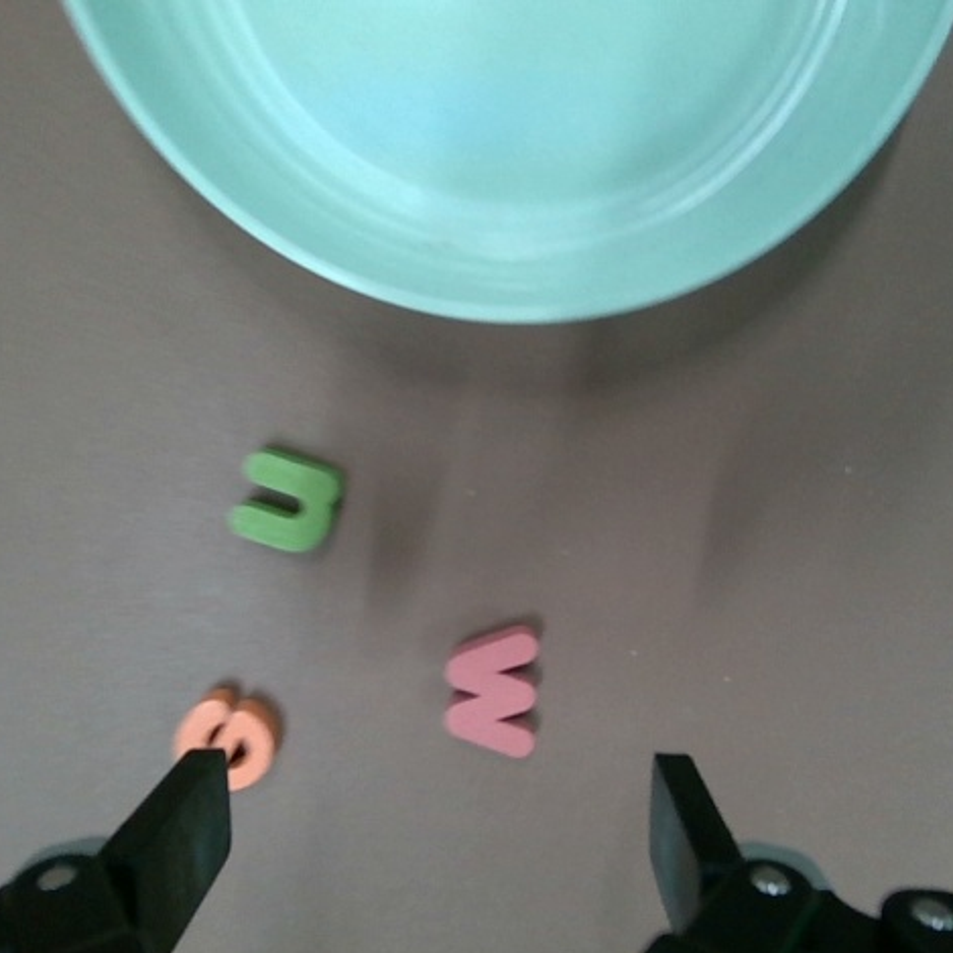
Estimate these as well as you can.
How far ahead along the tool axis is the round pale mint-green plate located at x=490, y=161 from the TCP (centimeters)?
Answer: Estimated 3.9 cm.
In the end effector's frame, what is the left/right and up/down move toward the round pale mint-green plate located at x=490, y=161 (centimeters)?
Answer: It's 0.9 cm to the right and 13.5 cm up in the gripper's frame.
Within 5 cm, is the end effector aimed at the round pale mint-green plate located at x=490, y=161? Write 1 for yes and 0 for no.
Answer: 0
